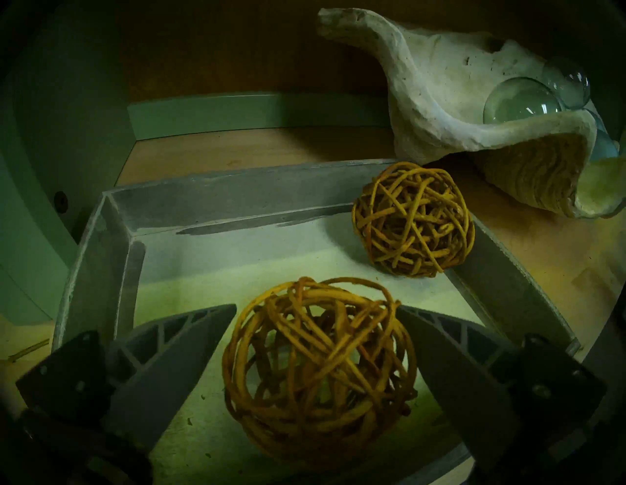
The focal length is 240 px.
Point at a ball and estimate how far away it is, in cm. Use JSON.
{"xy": [411, 218], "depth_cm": 13.4}
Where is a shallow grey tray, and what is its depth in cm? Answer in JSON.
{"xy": [220, 201], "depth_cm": 19.2}
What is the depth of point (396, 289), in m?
0.177
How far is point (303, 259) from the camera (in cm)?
18.8
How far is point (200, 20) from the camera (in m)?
0.241
